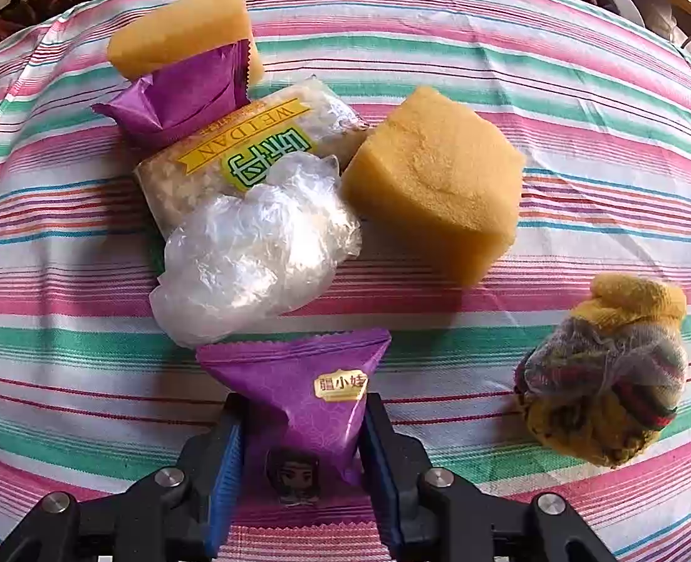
**Question:** Where along the depth axis is the surface at (201, 444), counting from the camera? [meters] Roughly is fine.
**Answer:** Approximately 0.09 m

**Question:** Camera distance of the surface at (600, 239)? [meters] Roughly is fine.
**Answer:** Approximately 0.16 m

**Question:** I need the actual distance from the surface at (410, 296) to the purple snack packet seen at (304, 391), not the on-screen one. [meters] Roughly is fine.
**Answer:** Approximately 0.06 m

**Question:** Tell me how far into the scene the purple snack packet seen at (304, 391) sits, measured from the camera. [meters] Roughly is fine.
**Answer:** Approximately 0.10 m

**Question:** Guess how far the surface at (231, 349) is from the lens. [meters] Roughly is fine.
**Answer:** Approximately 0.11 m

**Question:** 0.05 m — is the surface at (479, 446) closer than that to the camera? Return a boolean.
**Answer:** False

**Question:** Between the surface at (410, 296) and the surface at (328, 359), which is nearer the lens?
**Answer:** The surface at (328, 359)

**Question:** Estimate the camera's range to the surface at (594, 345). [meters] Roughly is fine.
**Answer:** Approximately 0.10 m

